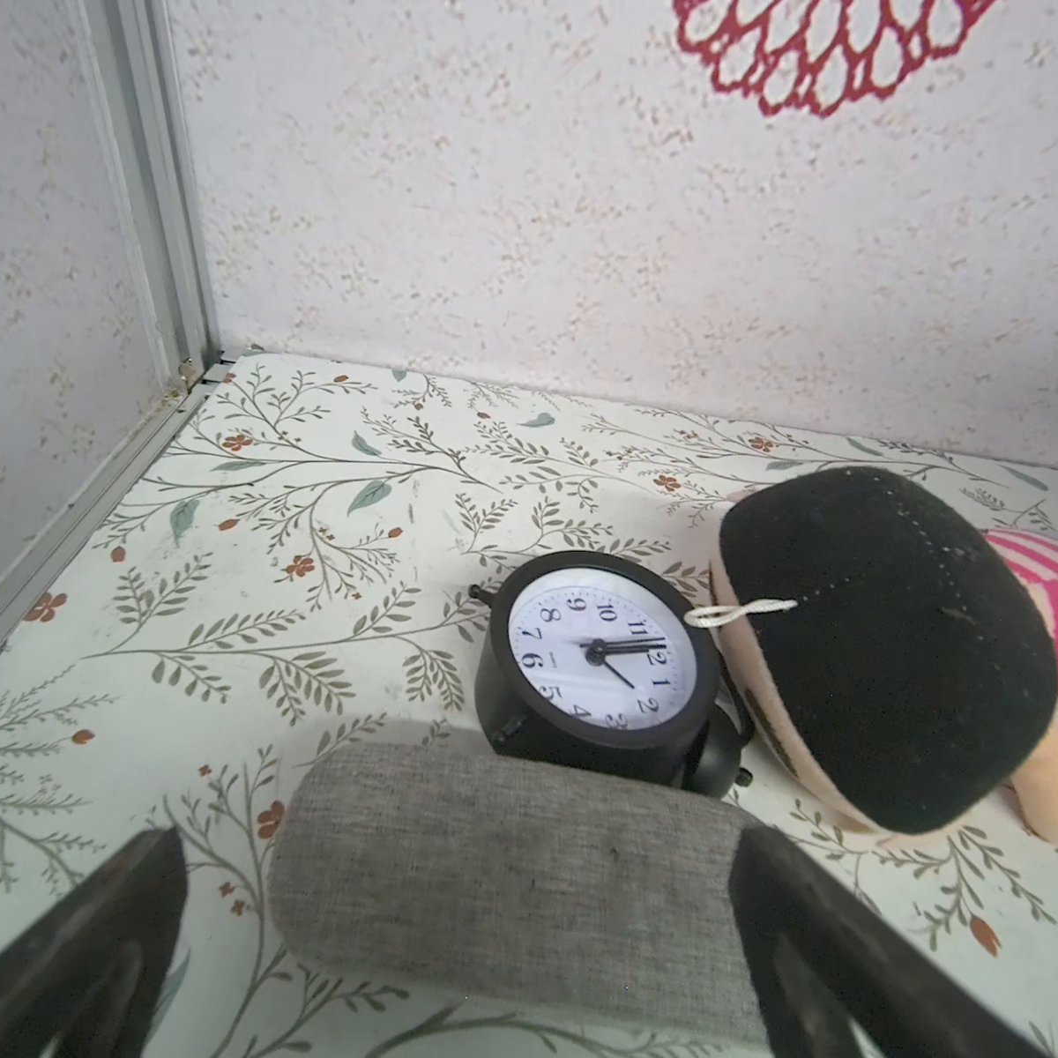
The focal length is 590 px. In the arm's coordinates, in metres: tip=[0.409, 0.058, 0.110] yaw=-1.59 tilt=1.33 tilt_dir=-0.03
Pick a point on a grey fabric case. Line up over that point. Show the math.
Grey fabric case: at (511, 871)
Spot straight below the gripper: (451, 1008)
Gap right in the image ≈ 0.014 m
Gap up in the image ≈ 0.027 m
Image right, in the arm's axes = (cos(yaw), sin(yaw)) = (cos(-1.59), sin(-1.59)) = (-0.019, -1.000)
Image up, in the arm's axes = (-sin(yaw), cos(yaw)) = (1.000, -0.019)
Move = gap right * image right + gap up * image up = 0.014 * (-0.019, -1.000) + 0.027 * (1.000, -0.019) = (0.027, -0.015) m
Target = tip + move = (0.409, 0.058) + (0.027, -0.015) = (0.436, 0.043) m
Distance to move = sqrt(0.027^2 + (-0.015)^2) = 0.031 m
Lined up before moving (within 0.02 m)? 0.031 >= 0.02, so no
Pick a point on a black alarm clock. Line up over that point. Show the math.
Black alarm clock: at (592, 664)
Spot straight below the gripper: (451, 1008)
Gap right in the image ≈ 0.047 m
Gap up in the image ≈ 0.094 m
Image right, in the arm's axes = (cos(yaw), sin(yaw)) = (cos(-1.59), sin(-1.59)) = (-0.019, -1.000)
Image up, in the arm's axes = (-sin(yaw), cos(yaw)) = (1.000, -0.019)
Move = gap right * image right + gap up * image up = 0.047 * (-0.019, -1.000) + 0.094 * (1.000, -0.019) = (0.093, -0.049) m
Target = tip + move = (0.409, 0.058) + (0.093, -0.049) = (0.502, 0.009) m
Distance to move = sqrt(0.093^2 + (-0.049)^2) = 0.105 m
Lined up before moving (within 0.02 m)? 0.105 >= 0.02, so no
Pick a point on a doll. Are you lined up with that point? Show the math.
Doll: at (886, 659)
Spot straight below the gripper: (451, 1008)
Gap right in the image ≈ 0.129 m
Gap up in the image ≈ 0.073 m
Image right, in the arm's axes = (cos(yaw), sin(yaw)) = (cos(-1.59), sin(-1.59)) = (-0.019, -1.000)
Image up, in the arm's axes = (-sin(yaw), cos(yaw)) = (1.000, -0.019)
Move = gap right * image right + gap up * image up = 0.129 * (-0.019, -1.000) + 0.073 * (1.000, -0.019) = (0.071, -0.130) m
Target = tip + move = (0.409, 0.058) + (0.071, -0.130) = (0.480, -0.072) m
Distance to move = sqrt(0.071^2 + (-0.130)^2) = 0.148 m
Lined up (within 0.02 m)? 0.148 >= 0.02, so no
